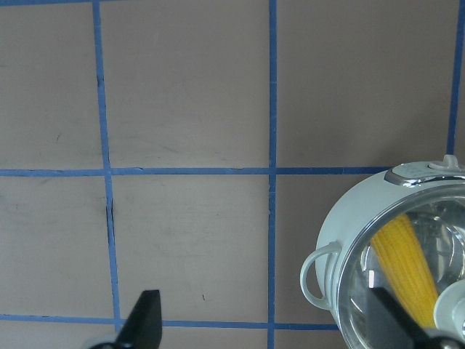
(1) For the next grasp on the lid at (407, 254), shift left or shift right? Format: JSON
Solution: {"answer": "right"}
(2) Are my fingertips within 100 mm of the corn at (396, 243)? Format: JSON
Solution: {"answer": false}
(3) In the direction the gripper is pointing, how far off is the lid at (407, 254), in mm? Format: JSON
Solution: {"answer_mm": 216}
